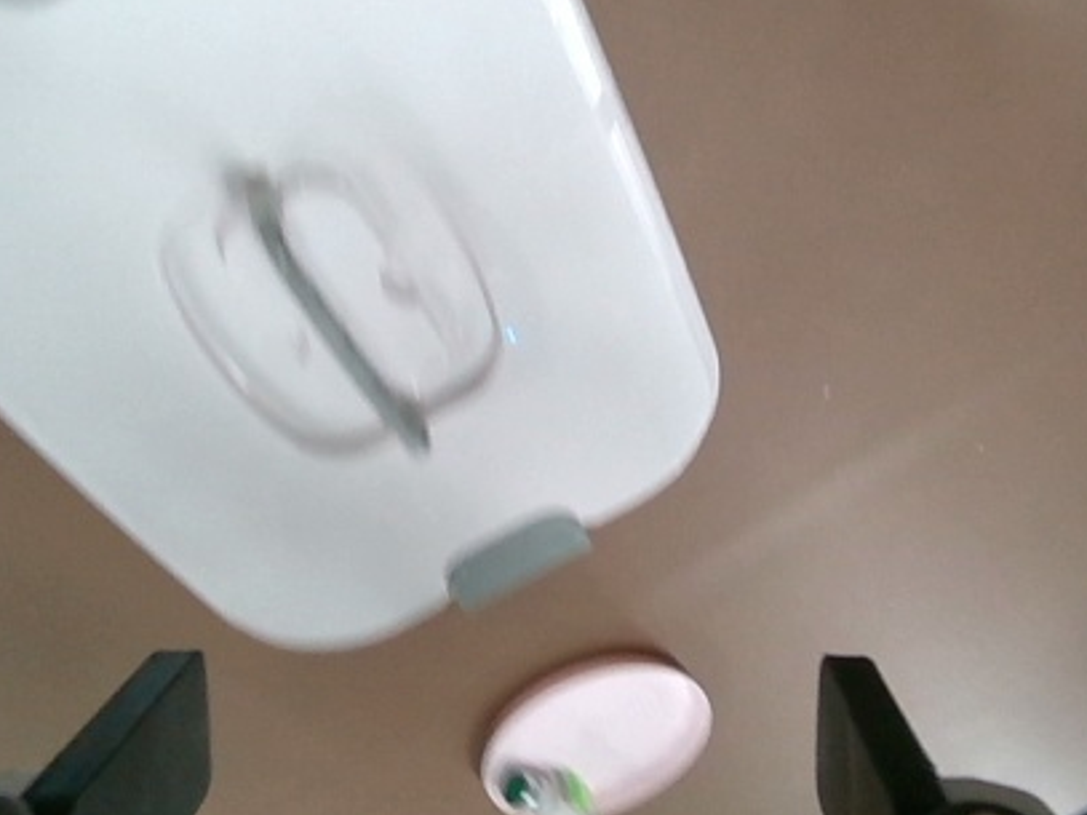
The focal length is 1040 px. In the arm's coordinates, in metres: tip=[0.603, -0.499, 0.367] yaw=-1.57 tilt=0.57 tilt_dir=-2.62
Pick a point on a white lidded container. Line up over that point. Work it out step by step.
White lidded container: at (225, 180)
Going straight down, the gripper lands at: (337, 171)
Gap right in the image ~ -0.035 m
Gap up in the image ~ 0.003 m
Image right, in the arm's axes = (cos(yaw), sin(yaw)) = (cos(-1.57), sin(-1.57)) = (0.001, -1.000)
Image up, in the arm's axes = (-sin(yaw), cos(yaw)) = (1.000, 0.001)
Move = gap right * image right + gap up * image up = -0.035 * (0.001, -1.000) + 0.003 * (1.000, 0.001) = (0.003, 0.035) m
Goal = tip + move = (0.603, -0.499) + (0.003, 0.035) = (0.606, -0.464) m
Length of the move = sqrt(0.003**2 + 0.035**2) = 0.035 m
Lined up before moving (within 0.02 m)? 0.035 >= 0.02, so no
